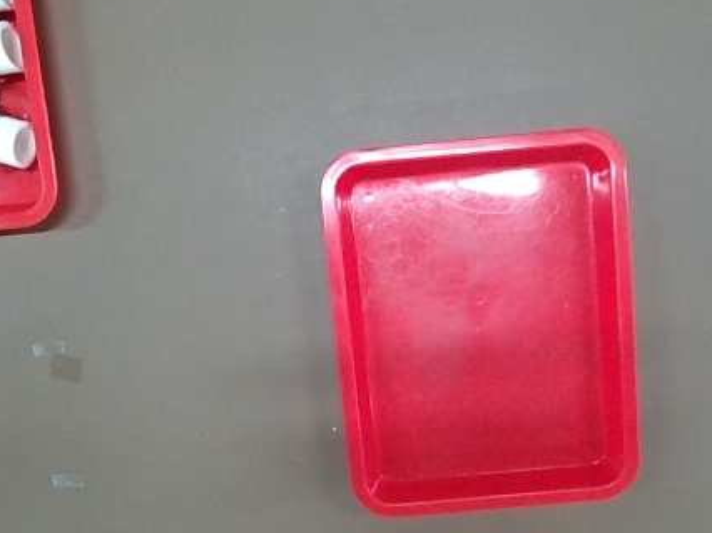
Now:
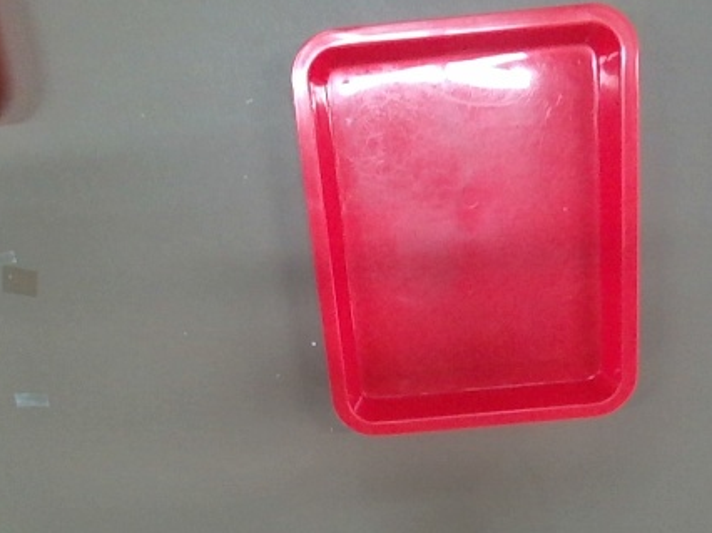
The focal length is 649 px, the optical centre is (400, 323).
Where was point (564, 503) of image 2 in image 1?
out of view
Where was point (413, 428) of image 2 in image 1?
[428, 510]
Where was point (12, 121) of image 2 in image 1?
[74, 226]
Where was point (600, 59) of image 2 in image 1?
[593, 174]
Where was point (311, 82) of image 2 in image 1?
[338, 194]
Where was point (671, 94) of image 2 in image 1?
[657, 203]
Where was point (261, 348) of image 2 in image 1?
[285, 432]
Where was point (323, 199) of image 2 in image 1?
[346, 296]
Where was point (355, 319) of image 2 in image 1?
[373, 406]
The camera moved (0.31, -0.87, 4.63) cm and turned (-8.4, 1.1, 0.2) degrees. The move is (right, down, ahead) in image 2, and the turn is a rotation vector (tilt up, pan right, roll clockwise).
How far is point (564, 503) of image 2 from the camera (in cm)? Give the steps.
Match in image 1: out of view, so can't triangulate
Depth ~ 61.9 cm
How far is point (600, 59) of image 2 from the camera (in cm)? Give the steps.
Match in image 1: (593, 174)
Lens distortion: small
Without the rotation = (593, 174) rotated by (8.4, -1.1, -0.2) degrees = (587, 70)
Shift in x = 587 - 600 = -13 px
Pixels from centre = 587 - 400 = 187 px
Depth = (focal length * move right - pixels from centre * move ahead) / shift = (649 * 0.31 - 187 * 4.63) / (-13) = (201.19 - 865.81) / (-13) = -664.62 / (-13) = 51.1 cm
